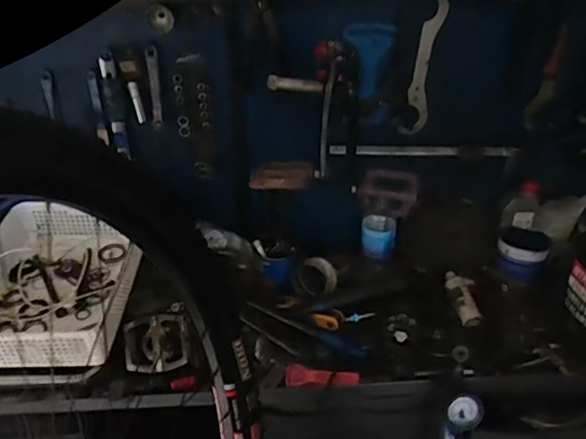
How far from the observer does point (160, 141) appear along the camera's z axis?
1.074 m

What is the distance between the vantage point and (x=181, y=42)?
3.288 feet

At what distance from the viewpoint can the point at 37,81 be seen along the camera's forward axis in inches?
40.67

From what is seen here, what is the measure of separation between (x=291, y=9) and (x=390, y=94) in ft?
0.879

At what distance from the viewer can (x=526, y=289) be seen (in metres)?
1.067

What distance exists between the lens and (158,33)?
0.986 m

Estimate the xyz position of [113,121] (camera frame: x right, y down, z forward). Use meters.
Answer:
(-0.357, -0.195, 1.069)

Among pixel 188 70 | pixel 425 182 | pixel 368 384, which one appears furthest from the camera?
pixel 425 182

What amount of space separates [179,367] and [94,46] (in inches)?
23.84

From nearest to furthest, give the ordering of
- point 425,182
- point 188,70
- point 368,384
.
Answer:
1. point 368,384
2. point 188,70
3. point 425,182

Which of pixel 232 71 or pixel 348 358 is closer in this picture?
pixel 348 358

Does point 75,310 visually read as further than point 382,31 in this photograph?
No

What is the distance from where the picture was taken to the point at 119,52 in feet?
3.320

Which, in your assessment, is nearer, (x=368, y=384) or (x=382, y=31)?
(x=368, y=384)

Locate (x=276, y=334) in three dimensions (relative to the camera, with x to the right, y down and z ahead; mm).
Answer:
(-30, 206, 960)

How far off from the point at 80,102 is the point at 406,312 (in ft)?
2.461

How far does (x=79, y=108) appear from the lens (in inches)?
41.65

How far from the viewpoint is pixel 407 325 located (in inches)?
37.92

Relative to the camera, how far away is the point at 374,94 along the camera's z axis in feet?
3.606

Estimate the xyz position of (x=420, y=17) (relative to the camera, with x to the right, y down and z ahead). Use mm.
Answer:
(242, -385, 1020)

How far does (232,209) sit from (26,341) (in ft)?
1.713

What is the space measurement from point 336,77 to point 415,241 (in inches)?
19.30

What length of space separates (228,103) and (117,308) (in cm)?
46.3
